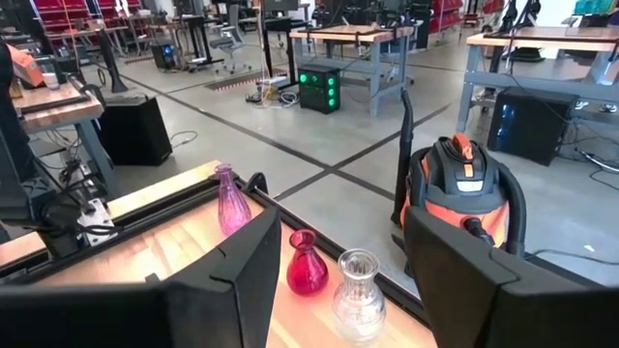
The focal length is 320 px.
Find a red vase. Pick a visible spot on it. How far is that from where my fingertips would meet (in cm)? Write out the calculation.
Where the fingertips would meet: pixel (338, 226), depth ≈ 10.9 cm
Red vase: pixel (308, 272), depth ≈ 49.4 cm
Forward = object depth - fingertip depth = 49.4 - 10.9 = 38.5 cm
Right of the fingertips ≈ -1.1 cm
Down from the fingertips ≈ 13.8 cm
Distance = √(forward² + right² + down²) = √(38.5² + (-1.1)² + 13.8²) = 40.9 cm
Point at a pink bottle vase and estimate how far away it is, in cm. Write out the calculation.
Pixel: (235, 213)
Edge pixels: (219, 200), (244, 198)
Span in the image = √((244 - 219)² + (200 - 198)²) = 25 px
Real span ≈ 5.0 cm
Distance from the camera = focal length · real span / span in the image = 320 · 5.0 / 25 = 64.0 cm
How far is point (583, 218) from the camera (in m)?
1.82
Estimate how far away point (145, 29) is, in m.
5.83
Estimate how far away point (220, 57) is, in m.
5.99
